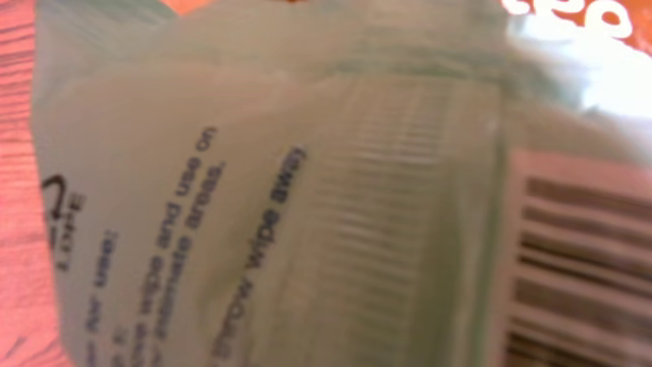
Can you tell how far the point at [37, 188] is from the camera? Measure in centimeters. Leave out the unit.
22.9
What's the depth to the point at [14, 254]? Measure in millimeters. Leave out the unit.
243
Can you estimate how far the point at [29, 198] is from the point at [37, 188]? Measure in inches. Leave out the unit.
0.4
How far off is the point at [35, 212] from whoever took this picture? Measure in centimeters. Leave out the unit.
23.5
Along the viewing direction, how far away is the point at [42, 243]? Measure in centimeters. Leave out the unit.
24.4
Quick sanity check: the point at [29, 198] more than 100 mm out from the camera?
Yes.
